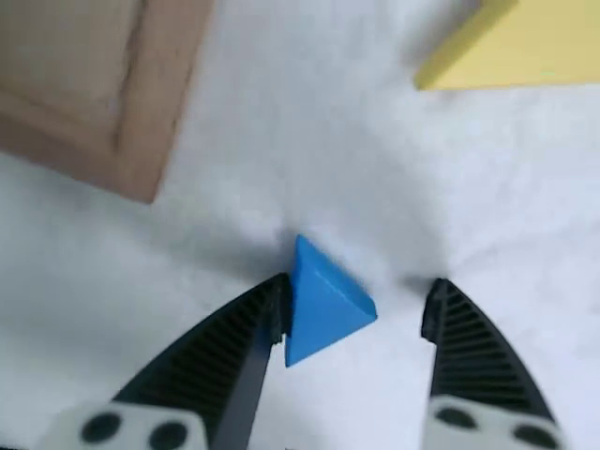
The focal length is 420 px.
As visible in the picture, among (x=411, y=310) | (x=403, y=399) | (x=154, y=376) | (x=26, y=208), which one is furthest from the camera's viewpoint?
(x=403, y=399)

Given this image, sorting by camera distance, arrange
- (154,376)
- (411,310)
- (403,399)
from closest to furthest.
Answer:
(154,376), (411,310), (403,399)

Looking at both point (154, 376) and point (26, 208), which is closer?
point (154, 376)

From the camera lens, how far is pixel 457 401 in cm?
7.8

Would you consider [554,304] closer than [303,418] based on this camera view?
Yes

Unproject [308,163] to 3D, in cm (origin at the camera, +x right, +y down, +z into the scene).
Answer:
(0.0, -1.4, 9.7)

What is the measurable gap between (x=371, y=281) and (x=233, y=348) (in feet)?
0.146

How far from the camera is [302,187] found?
101mm

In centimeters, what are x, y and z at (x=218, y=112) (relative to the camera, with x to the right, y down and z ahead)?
(-1.9, -2.4, 9.0)

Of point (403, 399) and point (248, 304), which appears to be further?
point (403, 399)

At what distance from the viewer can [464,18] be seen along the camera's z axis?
7.8cm

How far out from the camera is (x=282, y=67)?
0.276ft

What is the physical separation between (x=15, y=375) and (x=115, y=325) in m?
0.060

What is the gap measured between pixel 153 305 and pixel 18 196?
47 millimetres

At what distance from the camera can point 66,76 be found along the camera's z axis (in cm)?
8.5

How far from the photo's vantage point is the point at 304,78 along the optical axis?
8.5 cm

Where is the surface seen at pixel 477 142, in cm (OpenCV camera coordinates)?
(3.7, -1.8, 9.3)

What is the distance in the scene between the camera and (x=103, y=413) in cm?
7.5

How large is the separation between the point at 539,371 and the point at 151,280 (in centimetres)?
13.3

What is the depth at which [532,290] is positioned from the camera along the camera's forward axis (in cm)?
12.2

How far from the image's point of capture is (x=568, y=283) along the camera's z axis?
0.120 metres

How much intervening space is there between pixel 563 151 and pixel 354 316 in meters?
0.065

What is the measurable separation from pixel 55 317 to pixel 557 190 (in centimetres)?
14.8
